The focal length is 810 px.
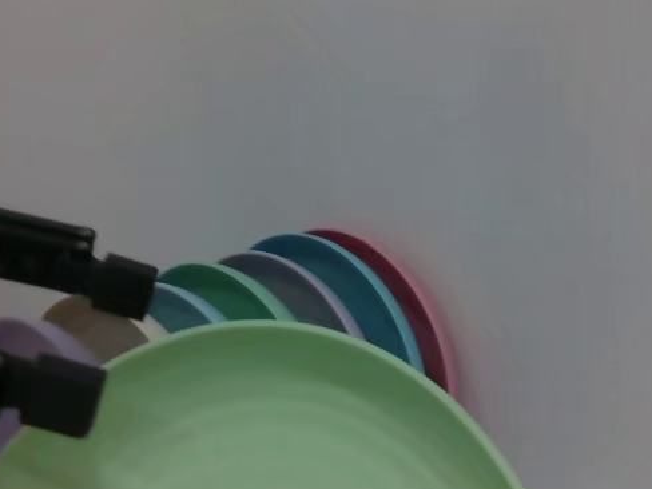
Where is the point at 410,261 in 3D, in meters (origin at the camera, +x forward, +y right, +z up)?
(0.496, 0.052, -0.010)

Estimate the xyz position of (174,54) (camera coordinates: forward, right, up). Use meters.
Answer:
(0.579, -0.107, 0.135)

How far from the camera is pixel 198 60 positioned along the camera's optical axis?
1.855 feet

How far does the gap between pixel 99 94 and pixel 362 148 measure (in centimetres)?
24.9

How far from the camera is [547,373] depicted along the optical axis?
456 mm

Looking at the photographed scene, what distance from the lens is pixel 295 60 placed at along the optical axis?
51.2 centimetres

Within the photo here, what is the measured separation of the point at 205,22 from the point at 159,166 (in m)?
0.12

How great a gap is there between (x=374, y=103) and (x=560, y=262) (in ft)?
0.47

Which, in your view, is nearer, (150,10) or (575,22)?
(575,22)

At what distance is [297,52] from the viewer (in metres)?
0.51

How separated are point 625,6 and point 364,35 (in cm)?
15.4

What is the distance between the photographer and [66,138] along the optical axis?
67.4 centimetres

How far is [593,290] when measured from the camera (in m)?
0.42

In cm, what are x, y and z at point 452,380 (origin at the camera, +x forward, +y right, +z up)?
(48.9, 7.6, -8.2)

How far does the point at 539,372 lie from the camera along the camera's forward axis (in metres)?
0.46

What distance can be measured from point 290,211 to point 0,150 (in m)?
0.32

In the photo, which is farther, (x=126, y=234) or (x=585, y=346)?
(x=126, y=234)

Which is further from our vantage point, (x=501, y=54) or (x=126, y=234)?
(x=126, y=234)

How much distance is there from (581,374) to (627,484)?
2.55 inches

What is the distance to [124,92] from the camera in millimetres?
620

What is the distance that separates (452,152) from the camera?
1.501 ft
